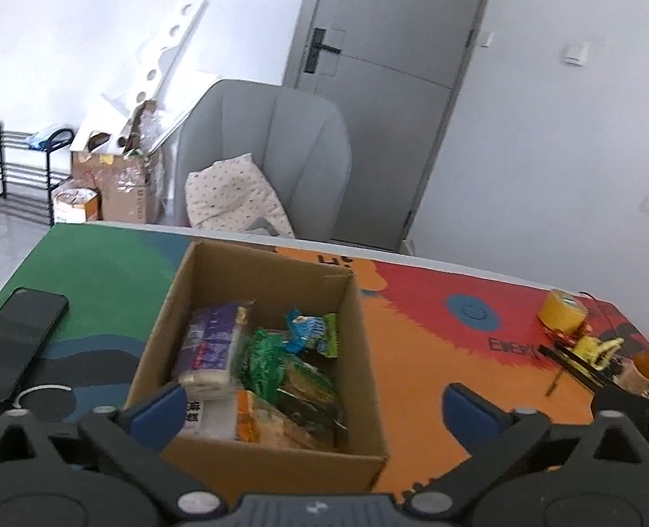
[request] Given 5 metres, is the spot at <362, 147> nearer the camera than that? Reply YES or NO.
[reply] YES
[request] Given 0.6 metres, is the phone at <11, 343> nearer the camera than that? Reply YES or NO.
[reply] YES
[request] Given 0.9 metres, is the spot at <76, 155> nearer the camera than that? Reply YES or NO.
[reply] NO
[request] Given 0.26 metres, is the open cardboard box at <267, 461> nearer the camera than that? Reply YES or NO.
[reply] YES
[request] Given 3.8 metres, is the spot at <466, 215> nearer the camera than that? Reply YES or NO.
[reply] YES
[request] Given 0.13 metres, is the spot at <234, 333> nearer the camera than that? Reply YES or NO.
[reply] NO
